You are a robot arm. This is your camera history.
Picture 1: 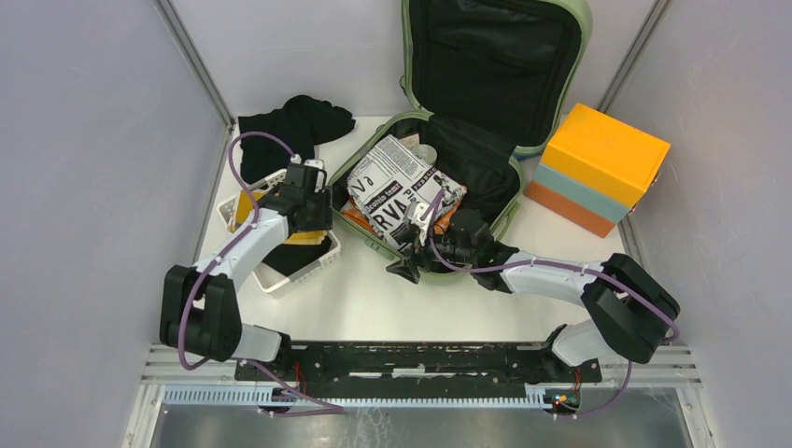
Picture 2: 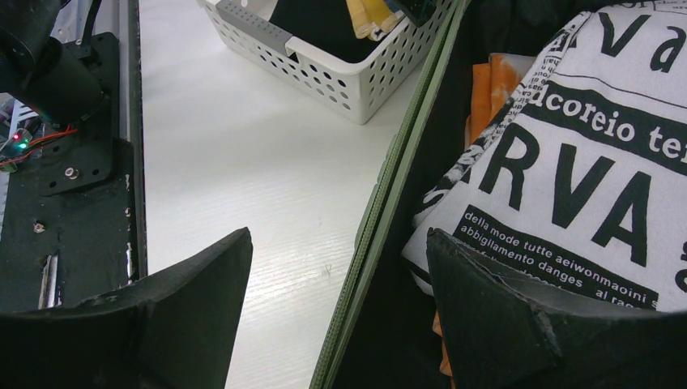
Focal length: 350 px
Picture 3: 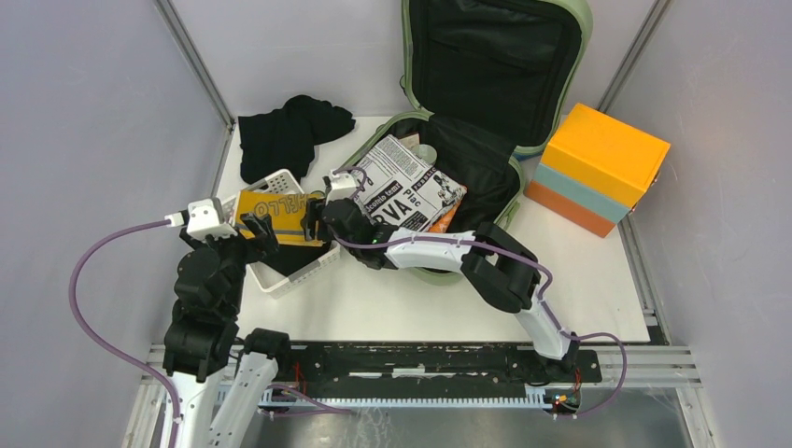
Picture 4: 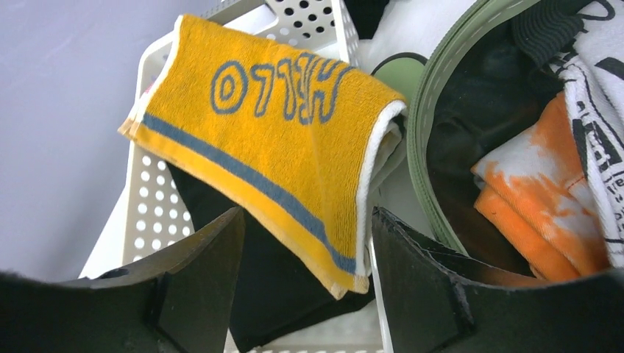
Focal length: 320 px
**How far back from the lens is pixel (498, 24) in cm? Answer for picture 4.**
Close to 14.9 cm.

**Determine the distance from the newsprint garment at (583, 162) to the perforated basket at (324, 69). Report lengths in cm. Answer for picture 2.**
Close to 17.6 cm.

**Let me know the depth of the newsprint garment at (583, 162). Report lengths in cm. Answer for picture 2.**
Approximately 19.9 cm.

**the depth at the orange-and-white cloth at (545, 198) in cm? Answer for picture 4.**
I'd estimate 16.4 cm.

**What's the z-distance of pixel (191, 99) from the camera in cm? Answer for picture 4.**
Roughly 28.1 cm from the viewpoint.

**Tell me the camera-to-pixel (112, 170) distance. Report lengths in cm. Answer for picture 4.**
The camera is 44.6 cm from pixel (112, 170).

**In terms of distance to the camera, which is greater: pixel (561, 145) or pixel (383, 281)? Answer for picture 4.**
The more distant is pixel (561, 145).

